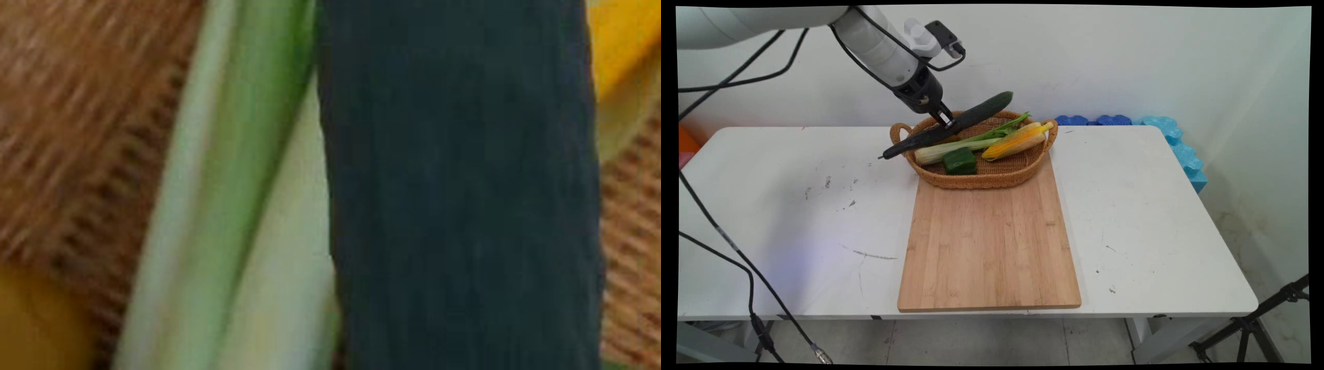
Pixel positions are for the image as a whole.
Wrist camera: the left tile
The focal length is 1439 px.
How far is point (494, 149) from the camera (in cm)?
17.0
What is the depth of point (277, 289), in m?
0.33
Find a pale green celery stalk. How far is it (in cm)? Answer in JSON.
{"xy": [235, 354], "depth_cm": 32.6}
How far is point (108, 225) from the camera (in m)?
0.38
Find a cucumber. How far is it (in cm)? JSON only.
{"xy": [459, 209], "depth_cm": 17.1}
